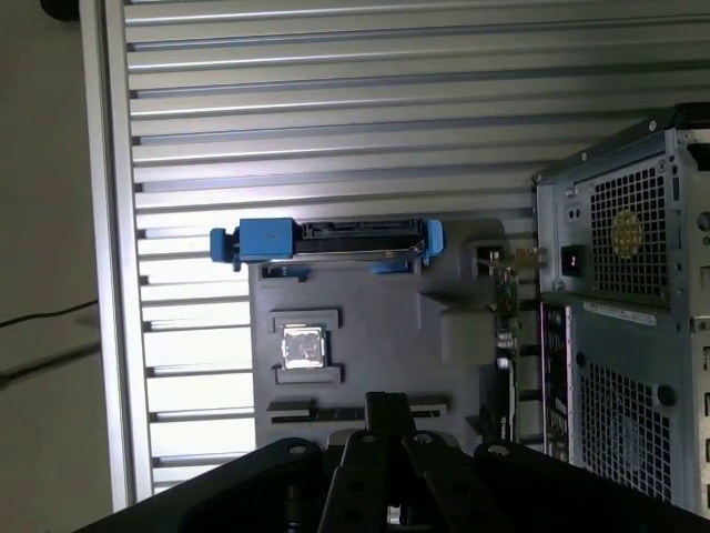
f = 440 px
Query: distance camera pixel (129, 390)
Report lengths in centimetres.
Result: 38.1
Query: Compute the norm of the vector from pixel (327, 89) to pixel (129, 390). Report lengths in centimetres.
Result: 31.3
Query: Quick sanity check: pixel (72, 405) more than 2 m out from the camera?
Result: Nope
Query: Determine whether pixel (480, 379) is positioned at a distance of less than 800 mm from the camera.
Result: Yep
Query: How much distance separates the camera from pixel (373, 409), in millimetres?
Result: 144
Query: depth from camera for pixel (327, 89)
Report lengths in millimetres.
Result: 374
